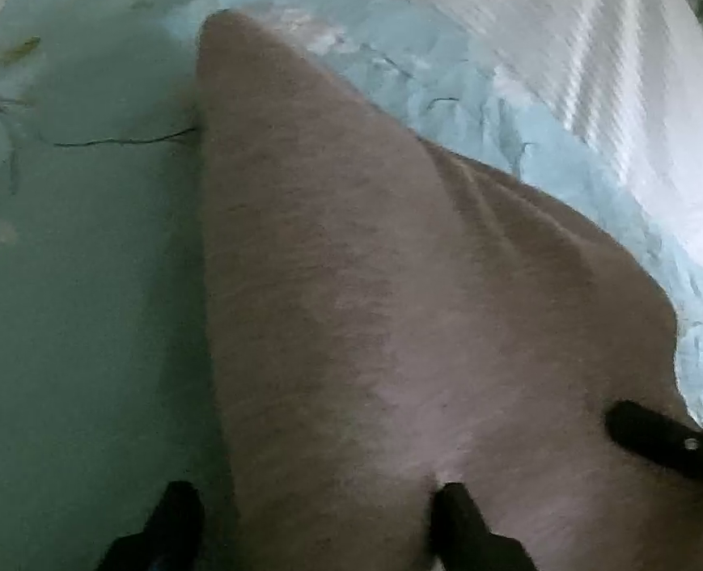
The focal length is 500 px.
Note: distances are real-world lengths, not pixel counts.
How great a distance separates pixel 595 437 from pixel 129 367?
0.171m

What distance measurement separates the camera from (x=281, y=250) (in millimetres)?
136

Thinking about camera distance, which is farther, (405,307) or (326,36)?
(326,36)

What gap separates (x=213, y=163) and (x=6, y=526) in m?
0.125

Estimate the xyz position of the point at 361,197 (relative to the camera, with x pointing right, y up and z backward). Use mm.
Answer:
(3, 28, -159)

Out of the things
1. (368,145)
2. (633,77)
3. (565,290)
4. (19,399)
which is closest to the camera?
(19,399)

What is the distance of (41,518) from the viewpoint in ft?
0.305

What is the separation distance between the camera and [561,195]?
0.444 metres

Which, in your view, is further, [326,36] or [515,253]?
[326,36]

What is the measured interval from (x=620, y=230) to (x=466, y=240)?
0.382 metres

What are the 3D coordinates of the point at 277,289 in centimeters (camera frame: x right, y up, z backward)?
(-1.9, -0.1, -13.0)

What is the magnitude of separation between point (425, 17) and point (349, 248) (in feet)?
1.354

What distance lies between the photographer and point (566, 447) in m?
0.166

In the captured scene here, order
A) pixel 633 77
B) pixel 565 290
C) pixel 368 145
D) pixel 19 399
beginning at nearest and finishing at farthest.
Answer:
pixel 19 399 < pixel 368 145 < pixel 565 290 < pixel 633 77

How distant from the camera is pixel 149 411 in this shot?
0.417ft

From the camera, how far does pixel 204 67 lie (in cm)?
18.9

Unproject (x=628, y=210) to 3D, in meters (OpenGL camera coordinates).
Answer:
(0.335, 0.101, -0.539)

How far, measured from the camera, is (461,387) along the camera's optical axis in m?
0.149

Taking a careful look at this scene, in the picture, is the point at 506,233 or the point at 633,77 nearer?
the point at 506,233

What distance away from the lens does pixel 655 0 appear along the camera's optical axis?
0.430 meters

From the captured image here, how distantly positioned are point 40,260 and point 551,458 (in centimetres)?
18.2

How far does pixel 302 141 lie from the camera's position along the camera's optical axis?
16.1 cm

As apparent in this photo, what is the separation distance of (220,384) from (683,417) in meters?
0.208
